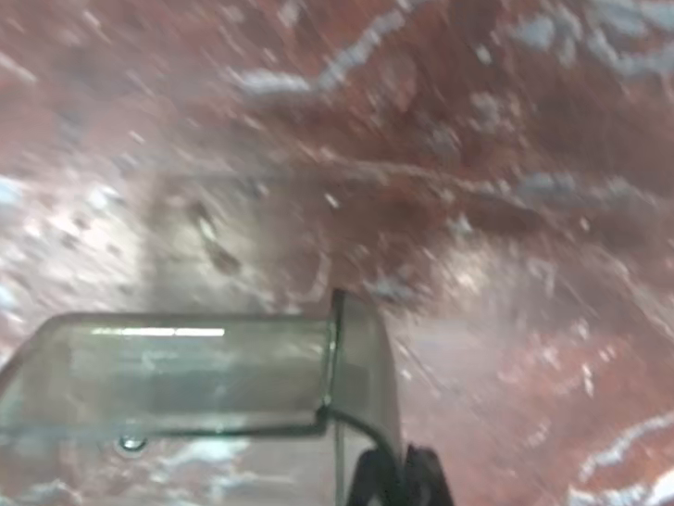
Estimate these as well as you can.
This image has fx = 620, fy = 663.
- I need the actual distance from pixel (286,119) to pixel (324,198), not the on-screen one.
- 1.6 cm
- Distance, pixel (122,186) to pixel (493,17)?
- 7.3 cm
- Measure the straight-line distance from pixel (275,241) to pixel (614,194).
- 6.4 cm
- distance camera pixel (348,466)
- 13.3 cm
- Need depth of pixel (614,194) from the camera.
- 11.3 cm
- Where along the depth axis is pixel (286,119), counting from the camera?
- 11.0 cm
